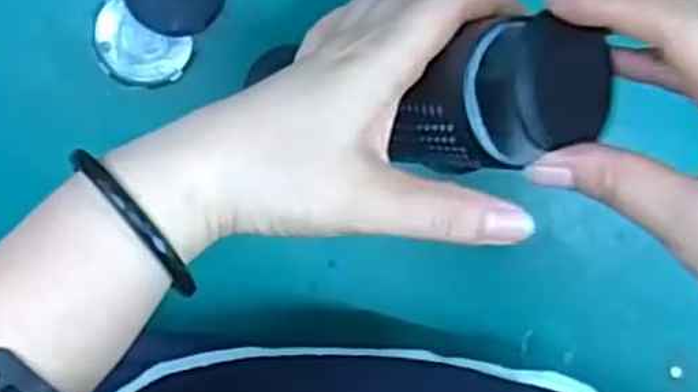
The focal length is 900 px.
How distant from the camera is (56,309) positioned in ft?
0.881

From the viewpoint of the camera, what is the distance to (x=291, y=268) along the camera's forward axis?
0.471 metres

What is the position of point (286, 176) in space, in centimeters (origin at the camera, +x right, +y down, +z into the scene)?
(-2.0, -0.6, 28.8)

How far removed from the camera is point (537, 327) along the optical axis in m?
0.504

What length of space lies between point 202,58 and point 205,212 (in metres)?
0.181

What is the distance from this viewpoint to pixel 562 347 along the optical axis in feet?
1.671

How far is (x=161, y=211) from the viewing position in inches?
11.04

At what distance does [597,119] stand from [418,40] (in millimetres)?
70

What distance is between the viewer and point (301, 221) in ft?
0.947

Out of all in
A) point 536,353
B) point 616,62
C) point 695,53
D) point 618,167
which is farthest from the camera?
point 536,353

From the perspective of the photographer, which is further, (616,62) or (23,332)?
(616,62)

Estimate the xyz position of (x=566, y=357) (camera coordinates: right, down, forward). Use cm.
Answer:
(11.9, 8.8, 50.8)

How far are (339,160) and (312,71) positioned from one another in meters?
0.033

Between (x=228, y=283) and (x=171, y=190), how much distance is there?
0.182 meters

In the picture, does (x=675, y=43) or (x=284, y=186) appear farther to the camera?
(x=284, y=186)

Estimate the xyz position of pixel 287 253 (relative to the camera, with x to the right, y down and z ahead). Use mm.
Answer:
(-32, 30, 471)

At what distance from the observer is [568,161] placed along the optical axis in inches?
11.49

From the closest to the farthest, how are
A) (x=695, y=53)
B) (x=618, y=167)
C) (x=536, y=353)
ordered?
(x=695, y=53) → (x=618, y=167) → (x=536, y=353)

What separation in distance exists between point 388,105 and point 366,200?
0.034m

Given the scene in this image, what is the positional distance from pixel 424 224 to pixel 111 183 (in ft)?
0.330

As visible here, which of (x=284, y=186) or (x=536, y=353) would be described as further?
(x=536, y=353)

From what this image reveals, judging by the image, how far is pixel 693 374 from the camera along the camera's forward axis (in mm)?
514

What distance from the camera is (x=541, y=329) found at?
0.506m
